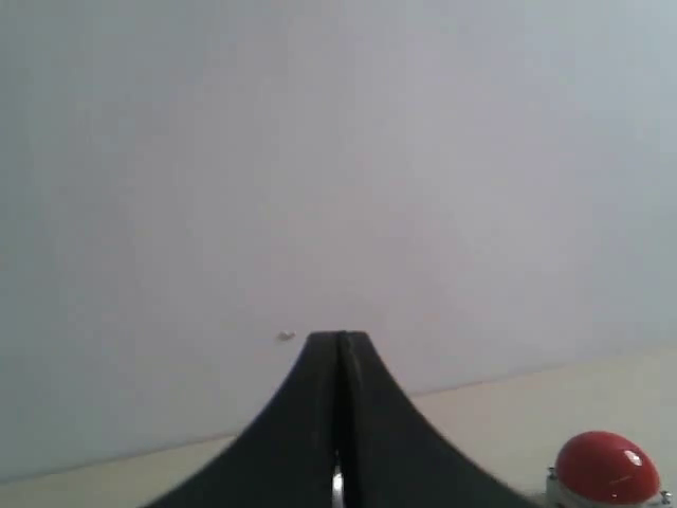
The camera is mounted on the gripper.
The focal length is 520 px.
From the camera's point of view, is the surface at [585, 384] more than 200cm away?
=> no
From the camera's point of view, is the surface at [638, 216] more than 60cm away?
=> yes
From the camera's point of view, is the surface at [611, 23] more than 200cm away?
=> no
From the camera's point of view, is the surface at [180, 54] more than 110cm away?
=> no
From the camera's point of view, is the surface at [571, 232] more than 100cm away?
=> no
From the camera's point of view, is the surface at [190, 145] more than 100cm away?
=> no
